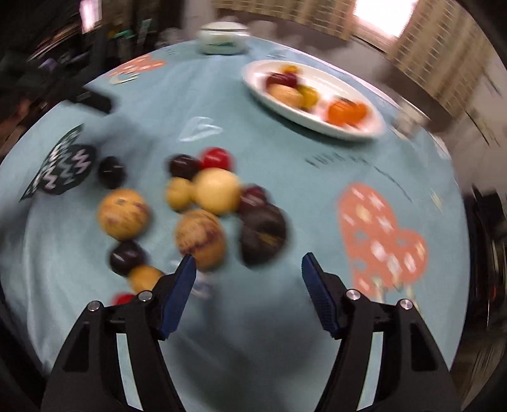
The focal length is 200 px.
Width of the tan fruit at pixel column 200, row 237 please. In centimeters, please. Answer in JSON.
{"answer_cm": 4}
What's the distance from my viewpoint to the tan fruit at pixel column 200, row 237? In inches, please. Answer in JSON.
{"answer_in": 5}
